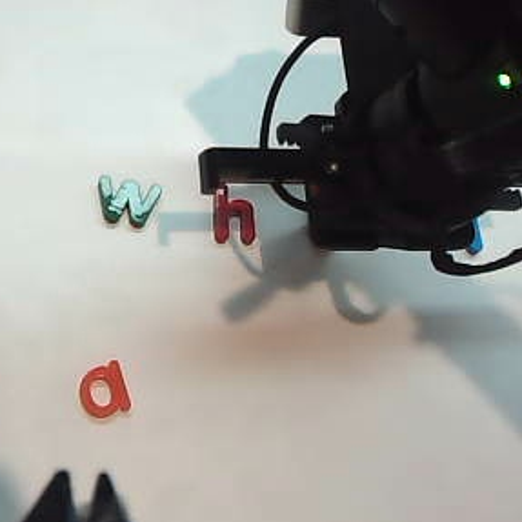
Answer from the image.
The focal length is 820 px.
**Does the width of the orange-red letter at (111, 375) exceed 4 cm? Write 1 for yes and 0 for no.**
0

